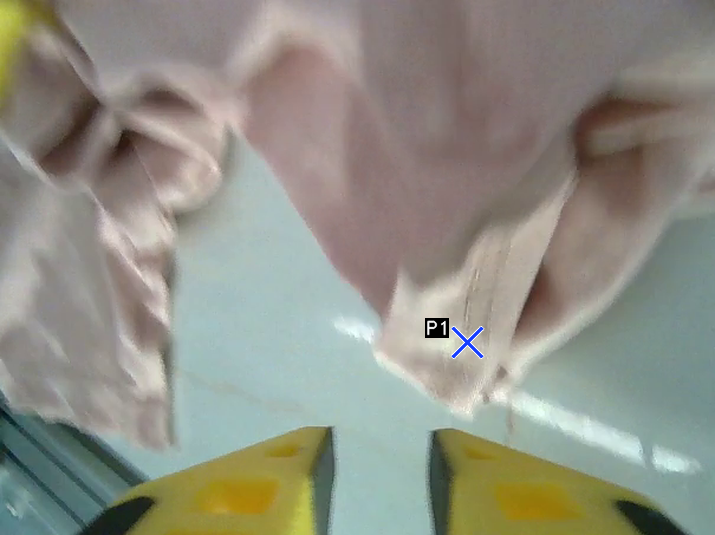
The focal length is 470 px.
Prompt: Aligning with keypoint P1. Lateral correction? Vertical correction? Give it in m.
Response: 0.022 meters to the right / 0.003 meters up.

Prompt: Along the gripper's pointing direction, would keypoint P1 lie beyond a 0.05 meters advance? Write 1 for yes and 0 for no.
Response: 0

